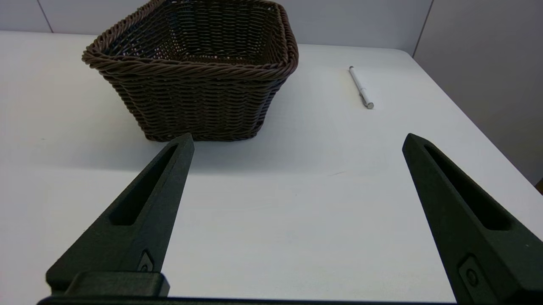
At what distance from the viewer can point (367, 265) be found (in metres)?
0.212

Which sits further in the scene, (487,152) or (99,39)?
(487,152)

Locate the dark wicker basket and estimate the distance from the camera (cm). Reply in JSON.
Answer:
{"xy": [199, 102], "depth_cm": 27.8}

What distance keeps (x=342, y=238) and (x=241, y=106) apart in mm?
161

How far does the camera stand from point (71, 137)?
13.02 inches

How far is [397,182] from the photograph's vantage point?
0.941ft

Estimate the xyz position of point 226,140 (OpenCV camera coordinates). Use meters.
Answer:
(-0.056, -0.017, 0.333)

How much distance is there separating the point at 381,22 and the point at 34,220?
644mm

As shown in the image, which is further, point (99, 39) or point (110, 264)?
point (99, 39)

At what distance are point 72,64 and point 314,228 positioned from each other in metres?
0.532

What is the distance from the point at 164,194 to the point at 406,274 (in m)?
0.198

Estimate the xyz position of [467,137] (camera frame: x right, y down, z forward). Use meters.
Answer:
(0.259, -0.023, 0.361)

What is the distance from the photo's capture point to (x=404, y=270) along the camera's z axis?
21.0 centimetres

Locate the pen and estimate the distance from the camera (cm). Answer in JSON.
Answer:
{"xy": [360, 88], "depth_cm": 44.7}

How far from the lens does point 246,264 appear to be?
0.210m

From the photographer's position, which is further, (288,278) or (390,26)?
(390,26)

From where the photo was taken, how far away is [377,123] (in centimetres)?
37.7

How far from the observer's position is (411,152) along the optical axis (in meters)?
0.116

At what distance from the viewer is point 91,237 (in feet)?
0.232
